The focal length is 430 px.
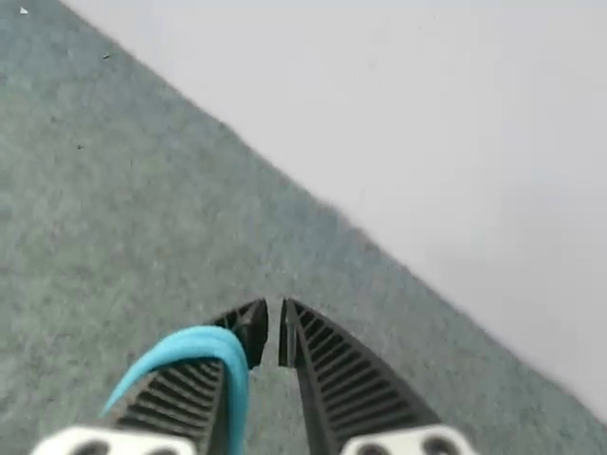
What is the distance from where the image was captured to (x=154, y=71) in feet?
1.46

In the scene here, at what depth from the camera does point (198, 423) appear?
82 millimetres

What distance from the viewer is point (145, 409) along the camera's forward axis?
3.30 inches

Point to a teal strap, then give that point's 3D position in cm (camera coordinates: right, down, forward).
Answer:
(205, 347), at (-2.5, 2.8, 10.1)

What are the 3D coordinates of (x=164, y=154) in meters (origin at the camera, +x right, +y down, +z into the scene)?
(-0.139, -0.069, 0.402)

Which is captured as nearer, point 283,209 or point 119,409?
point 119,409

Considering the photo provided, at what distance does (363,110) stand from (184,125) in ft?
0.63

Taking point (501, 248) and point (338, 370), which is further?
point (501, 248)

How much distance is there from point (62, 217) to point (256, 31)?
211 millimetres

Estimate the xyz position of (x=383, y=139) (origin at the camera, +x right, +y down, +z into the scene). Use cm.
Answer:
(5.7, -7.2, 34.9)

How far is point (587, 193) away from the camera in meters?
0.30

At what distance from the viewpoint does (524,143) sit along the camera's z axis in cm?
29.9

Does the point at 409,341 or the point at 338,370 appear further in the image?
the point at 409,341

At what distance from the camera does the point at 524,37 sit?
260 millimetres

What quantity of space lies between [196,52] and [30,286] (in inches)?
9.25

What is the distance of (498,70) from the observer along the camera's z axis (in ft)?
0.91

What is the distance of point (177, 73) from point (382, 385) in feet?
1.30

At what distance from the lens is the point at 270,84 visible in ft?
1.21
